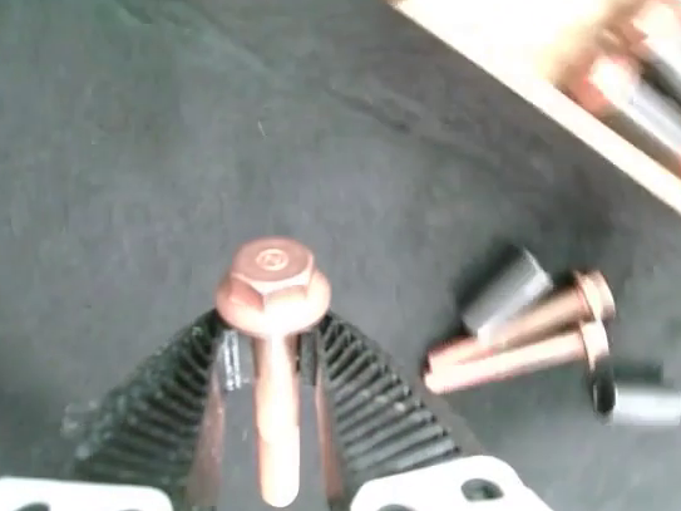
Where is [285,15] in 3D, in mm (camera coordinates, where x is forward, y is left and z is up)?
(174, 17, 74)

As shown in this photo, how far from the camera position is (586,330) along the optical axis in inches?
8.99

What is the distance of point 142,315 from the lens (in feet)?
0.724

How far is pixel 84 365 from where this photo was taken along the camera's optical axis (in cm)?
23.0

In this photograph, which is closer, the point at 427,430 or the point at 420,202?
the point at 427,430

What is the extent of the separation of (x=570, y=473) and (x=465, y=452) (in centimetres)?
21.9

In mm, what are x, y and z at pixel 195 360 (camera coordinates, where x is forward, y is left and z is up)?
(104, 27, -19)

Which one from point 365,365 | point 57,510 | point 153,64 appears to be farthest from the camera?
point 153,64

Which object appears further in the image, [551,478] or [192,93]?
[551,478]

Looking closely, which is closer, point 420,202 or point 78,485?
point 78,485

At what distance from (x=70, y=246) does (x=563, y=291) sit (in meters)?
0.187

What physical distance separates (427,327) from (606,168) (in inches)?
3.50

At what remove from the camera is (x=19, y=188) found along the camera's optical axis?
19.5 cm

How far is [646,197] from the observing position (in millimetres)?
209

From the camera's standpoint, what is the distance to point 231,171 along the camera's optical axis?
0.196m

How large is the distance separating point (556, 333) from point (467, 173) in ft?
0.266

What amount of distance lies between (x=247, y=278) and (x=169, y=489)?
0.044m

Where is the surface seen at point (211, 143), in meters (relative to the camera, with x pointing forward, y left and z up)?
(0.191, 0.044, 0.038)

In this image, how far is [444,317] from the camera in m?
0.230

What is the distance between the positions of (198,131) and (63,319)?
94 millimetres

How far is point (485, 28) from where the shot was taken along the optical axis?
0.584 ft

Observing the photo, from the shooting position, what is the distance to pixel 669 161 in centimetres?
19.0

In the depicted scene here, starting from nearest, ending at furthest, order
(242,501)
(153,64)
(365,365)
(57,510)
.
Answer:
(57,510), (365,365), (153,64), (242,501)
